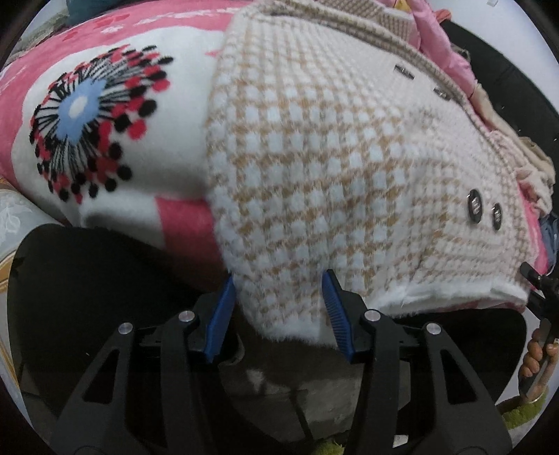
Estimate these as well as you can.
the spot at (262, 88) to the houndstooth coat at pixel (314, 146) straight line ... 3.8cm
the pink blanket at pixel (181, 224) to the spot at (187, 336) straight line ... 5.2cm
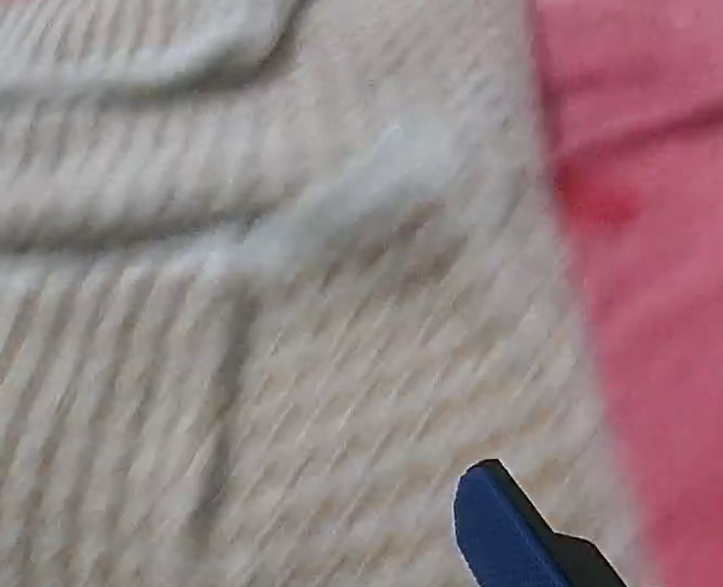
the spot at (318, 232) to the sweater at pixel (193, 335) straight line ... 5.0cm
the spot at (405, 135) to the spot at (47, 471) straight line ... 14.8cm
